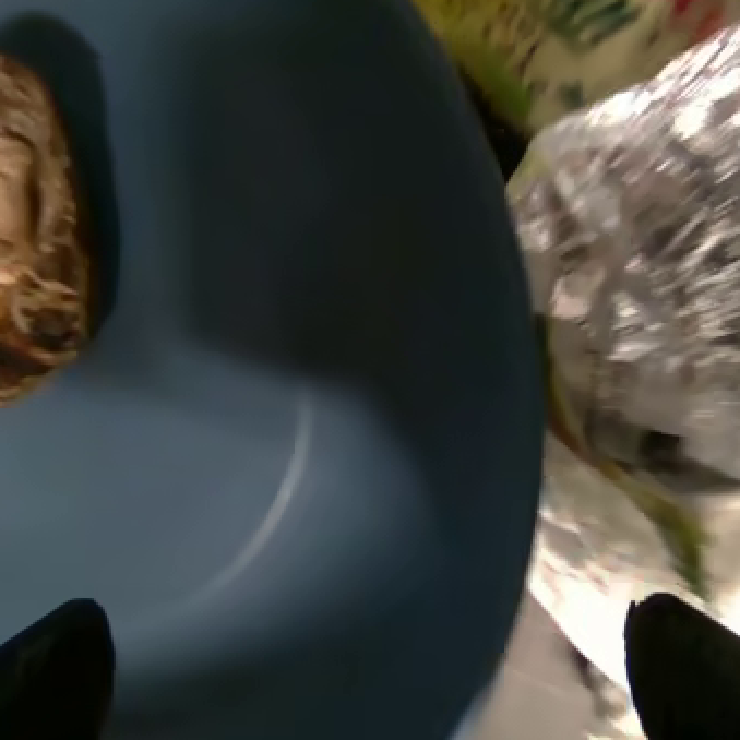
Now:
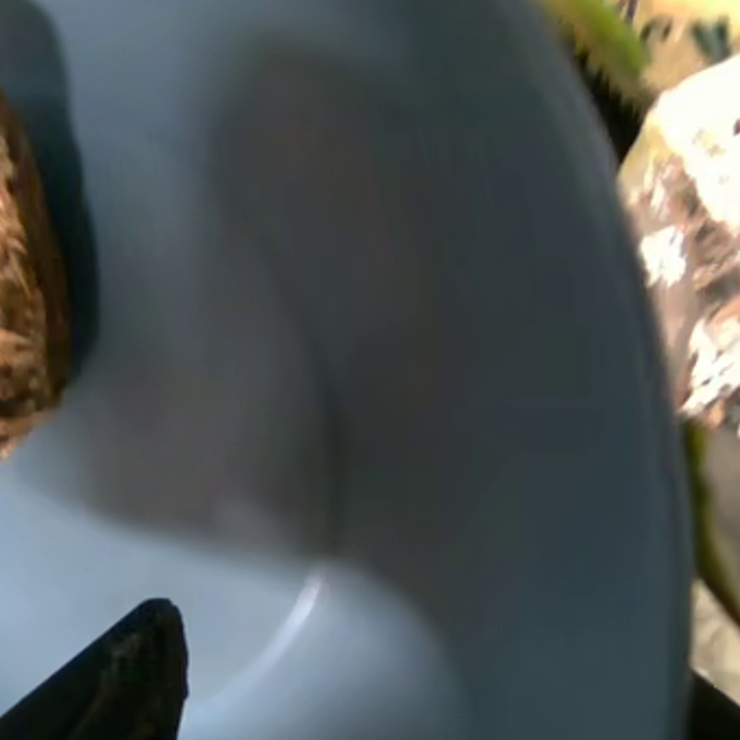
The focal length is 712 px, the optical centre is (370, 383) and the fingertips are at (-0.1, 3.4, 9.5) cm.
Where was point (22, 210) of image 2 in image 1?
[73, 193]
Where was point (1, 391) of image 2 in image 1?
[53, 330]
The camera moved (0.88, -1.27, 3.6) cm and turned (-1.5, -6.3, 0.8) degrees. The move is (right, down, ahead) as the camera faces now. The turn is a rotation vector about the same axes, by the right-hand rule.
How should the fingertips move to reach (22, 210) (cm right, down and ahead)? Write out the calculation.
Same point in image 1: (73, 193)
Lens distortion: small
Corrected for the turn = (73, 193) rotated by (1.5, 6.3, -0.8) degrees = (157, 184)
Parallax in x = 157 - 22 = 135 px
Pixels from centre = 157 - 370 = -213 px
Depth = (focal length * move right - pixels from centre * move ahead) / parallax = (712 * 0.88 - (-213) * 3.6) / 135 = (626.56 - (-766.8)) / 135 = 1393.36 / 135 = 10.3 cm
Right of the camera = (x - centre x) * depth / focal length = (22 - 370) * 10.3 / 712 = -5.0 cm
Down from the camera = (y - centre y) * depth / focal length = (210 - 383) * 10.3 / 712 = -2.5 cm
From the fingertips = (right, down, depth) - fingertips = (-5.0, -2.5, 10.3) - (-0.1, 3.4, 9.5) = (-4.9, -5.9, 0.8) cm
Is that point where the fingertips would close? no
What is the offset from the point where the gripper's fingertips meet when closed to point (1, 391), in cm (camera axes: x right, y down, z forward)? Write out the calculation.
Same point in image 1: (53, 330)
Lens distortion: small
Corrected for the turn = (53, 330) rotated by (1.5, 6.3, -0.8) degrees = (141, 318)
Parallax in x = 141 - 1 = 140 px
Pixels from centre = 141 - 370 = -229 px
Depth = (focal length * move right - pixels from centre * move ahead) / parallax = (712 * 0.88 - (-229) * 3.6) / 140 = (626.56 - (-824.4)) / 140 = 1450.96 / 140 = 10.4 cm
Right of the camera = (x - centre x) * depth / focal length = (1 - 370) * 10.4 / 712 = -5.4 cm
Down from the camera = (y - centre y) * depth / focal length = (391 - 383) * 10.4 / 712 = 0.1 cm
From the fingertips = (right, down, depth) - fingertips = (-5.4, 0.1, 10.4) - (-0.1, 3.4, 9.5) = (-5.3, -3.3, 0.9) cm
Is that point where the fingertips would close? no
